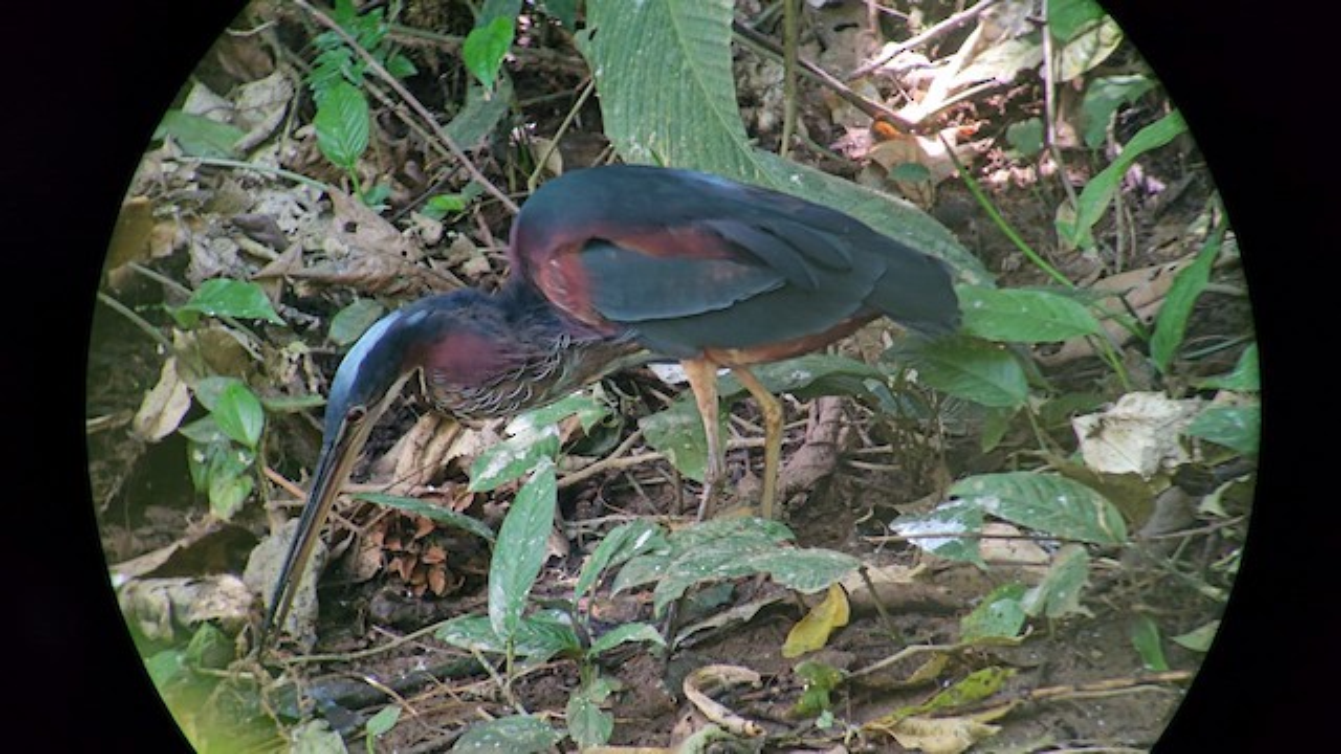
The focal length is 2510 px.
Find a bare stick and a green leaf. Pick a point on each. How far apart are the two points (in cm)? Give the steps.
Bare stick: pixel (824, 78), depth ≈ 134.1 cm
Green leaf: pixel (520, 549), depth ≈ 132.3 cm
Difference across the image ≈ 29.8 cm
Depth difference = 134.1 - 132.3 = 1.8 cm
Straight-line distance = sqrt(difference across the image^2 + depth difference^2) = sqrt(29.8^2 + 1.8^2) = 29.9 cm
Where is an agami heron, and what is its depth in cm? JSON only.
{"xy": [627, 311], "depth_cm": 131.9}
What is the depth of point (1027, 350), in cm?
131.0
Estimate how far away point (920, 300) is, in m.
1.306
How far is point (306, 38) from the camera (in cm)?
135.8
